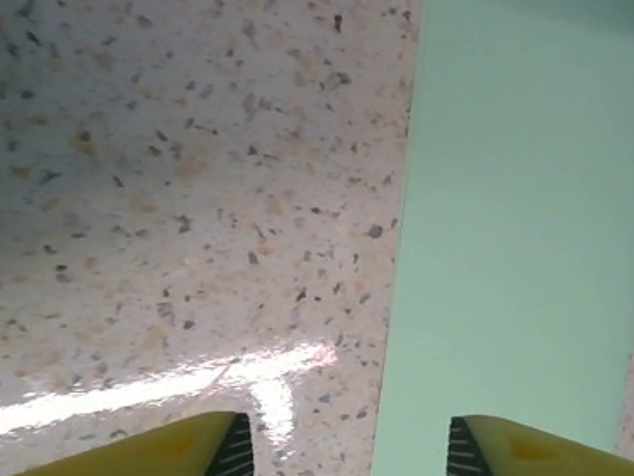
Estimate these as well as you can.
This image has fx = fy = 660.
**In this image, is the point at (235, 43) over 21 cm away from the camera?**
no

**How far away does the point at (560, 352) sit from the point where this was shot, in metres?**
0.199 m

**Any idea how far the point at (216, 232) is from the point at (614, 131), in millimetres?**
122 mm

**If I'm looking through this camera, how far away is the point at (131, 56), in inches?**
4.8 in

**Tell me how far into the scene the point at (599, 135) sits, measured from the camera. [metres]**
0.184 m

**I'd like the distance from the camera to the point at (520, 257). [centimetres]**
18.1 cm

